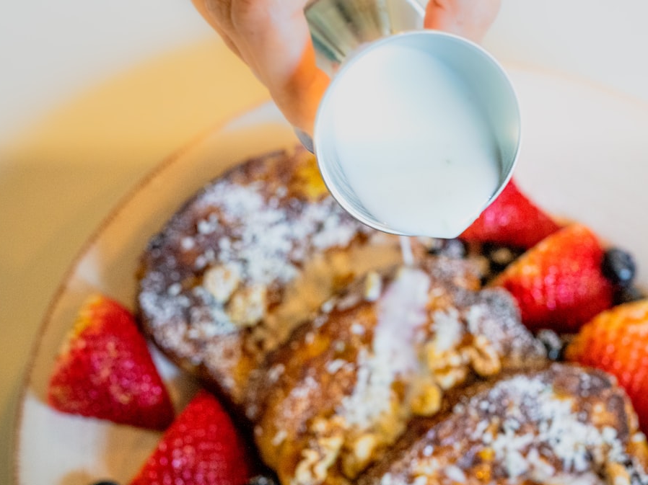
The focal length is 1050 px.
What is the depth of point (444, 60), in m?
0.27
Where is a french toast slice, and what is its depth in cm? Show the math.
Location: (249, 266)
Edge pixels: (158, 345), (330, 198)
Apparent size = √((330 - 158)² + (345 - 198)²) = 226 px
Physical size ≈ 8.0 cm
Distance from the camera = focal length × physical size / apparent size = 1050 × 8.0 / 226 = 37.2 cm
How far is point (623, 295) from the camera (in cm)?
36.6
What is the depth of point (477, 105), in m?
0.28
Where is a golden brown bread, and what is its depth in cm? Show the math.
Location: (375, 380)
Edge pixels: (270, 465), (499, 290)
Apparent size = √((499 - 270)² + (465 - 290)²) = 288 px
Physical size ≈ 9.5 cm
Distance from the camera = focal length × physical size / apparent size = 1050 × 9.5 / 288 = 34.6 cm
